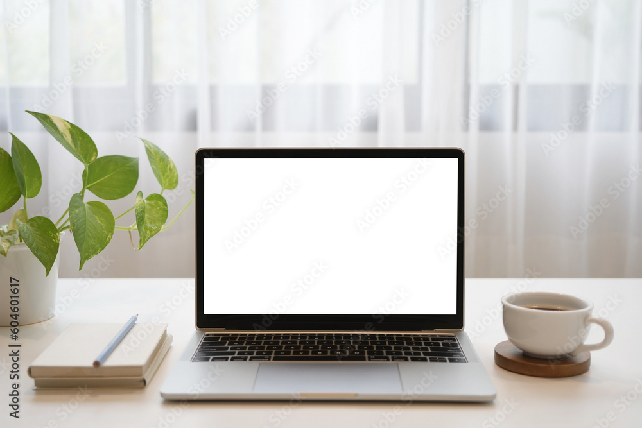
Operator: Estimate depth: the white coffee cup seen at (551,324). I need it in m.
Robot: It's about 0.731 metres away.
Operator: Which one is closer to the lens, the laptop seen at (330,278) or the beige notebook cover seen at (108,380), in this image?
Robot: The beige notebook cover is nearer the lens.
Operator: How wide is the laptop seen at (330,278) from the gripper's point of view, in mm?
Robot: 295 millimetres wide.
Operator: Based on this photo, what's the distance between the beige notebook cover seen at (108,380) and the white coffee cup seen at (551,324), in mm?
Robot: Roughly 429 millimetres.
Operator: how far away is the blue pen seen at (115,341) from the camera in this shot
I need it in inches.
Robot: The blue pen seen at (115,341) sits about 30.0 inches away.
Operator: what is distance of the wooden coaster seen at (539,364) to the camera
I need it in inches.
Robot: About 29.1 inches from the camera.
